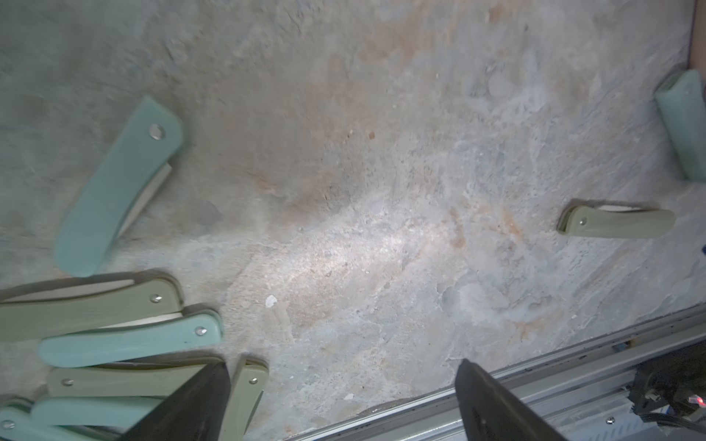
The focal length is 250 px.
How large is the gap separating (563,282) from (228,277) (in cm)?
26.5

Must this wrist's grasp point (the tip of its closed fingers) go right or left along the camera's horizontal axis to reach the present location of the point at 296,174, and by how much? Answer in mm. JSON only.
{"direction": "left", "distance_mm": 28}

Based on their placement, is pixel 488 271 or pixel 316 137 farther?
pixel 488 271

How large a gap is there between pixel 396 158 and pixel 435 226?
0.054 meters

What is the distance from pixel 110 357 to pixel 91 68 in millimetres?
143

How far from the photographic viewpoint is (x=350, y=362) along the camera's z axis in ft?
0.635

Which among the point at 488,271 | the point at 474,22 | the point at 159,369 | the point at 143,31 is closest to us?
the point at 143,31

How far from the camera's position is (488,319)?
20.7 centimetres

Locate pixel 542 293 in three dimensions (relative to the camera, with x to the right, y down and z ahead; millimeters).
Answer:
(168, 50, 209)

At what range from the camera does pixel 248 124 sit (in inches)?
5.01

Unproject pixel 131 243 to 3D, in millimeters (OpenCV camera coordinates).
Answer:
(-117, 7, 136)

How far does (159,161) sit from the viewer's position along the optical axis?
120 mm

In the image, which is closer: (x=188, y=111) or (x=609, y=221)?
(x=188, y=111)

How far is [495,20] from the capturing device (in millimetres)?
132

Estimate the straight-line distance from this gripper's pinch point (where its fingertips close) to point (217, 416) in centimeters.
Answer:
4.6

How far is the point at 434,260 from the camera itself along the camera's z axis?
17.7 cm

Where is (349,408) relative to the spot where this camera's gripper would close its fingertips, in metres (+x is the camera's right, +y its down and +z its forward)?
(0.004, 0.091, 0.115)

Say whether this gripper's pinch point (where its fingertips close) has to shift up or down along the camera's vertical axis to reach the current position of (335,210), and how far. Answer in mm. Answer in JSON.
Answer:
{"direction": "up", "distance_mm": 62}

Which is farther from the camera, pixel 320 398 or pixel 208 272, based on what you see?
pixel 320 398

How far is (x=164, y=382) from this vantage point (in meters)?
0.157

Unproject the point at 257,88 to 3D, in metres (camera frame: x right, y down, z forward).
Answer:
(-0.043, -0.066, 0.123)

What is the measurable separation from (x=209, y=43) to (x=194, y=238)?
9.2cm

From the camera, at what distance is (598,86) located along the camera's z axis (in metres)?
0.156

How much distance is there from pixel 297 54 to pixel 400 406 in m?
0.261

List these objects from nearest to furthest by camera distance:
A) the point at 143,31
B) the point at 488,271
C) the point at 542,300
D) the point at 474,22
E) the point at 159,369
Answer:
the point at 143,31, the point at 474,22, the point at 159,369, the point at 488,271, the point at 542,300

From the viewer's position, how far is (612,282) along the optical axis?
22.1 centimetres
